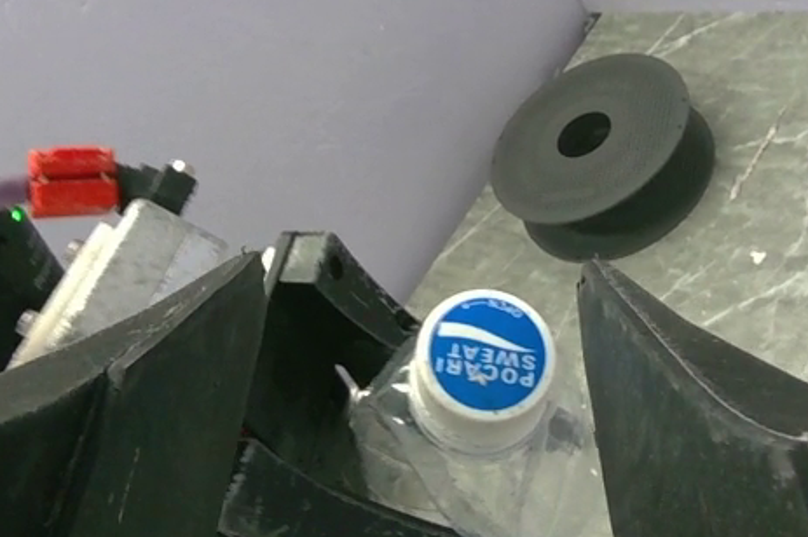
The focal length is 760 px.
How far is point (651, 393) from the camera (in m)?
0.09
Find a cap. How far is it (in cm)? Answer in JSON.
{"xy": [486, 349], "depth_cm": 15.6}
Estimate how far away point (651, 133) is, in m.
0.65
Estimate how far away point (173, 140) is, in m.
0.65
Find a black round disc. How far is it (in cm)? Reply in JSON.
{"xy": [604, 149], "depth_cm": 67.0}
